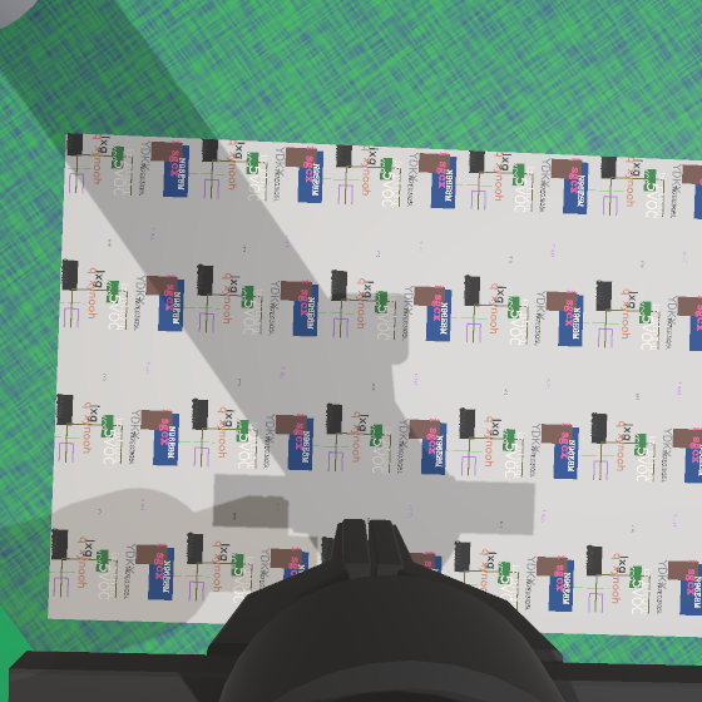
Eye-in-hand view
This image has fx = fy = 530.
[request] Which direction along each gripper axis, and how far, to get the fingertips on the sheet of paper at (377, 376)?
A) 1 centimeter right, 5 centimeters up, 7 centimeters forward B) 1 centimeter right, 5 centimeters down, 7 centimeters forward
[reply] A) 1 centimeter right, 5 centimeters up, 7 centimeters forward
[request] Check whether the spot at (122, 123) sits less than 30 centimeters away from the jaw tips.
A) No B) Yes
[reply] B) Yes
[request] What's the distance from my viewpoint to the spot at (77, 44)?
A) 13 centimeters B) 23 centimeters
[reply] B) 23 centimeters
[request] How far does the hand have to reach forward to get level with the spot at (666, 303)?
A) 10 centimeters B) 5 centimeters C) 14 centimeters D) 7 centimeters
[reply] D) 7 centimeters
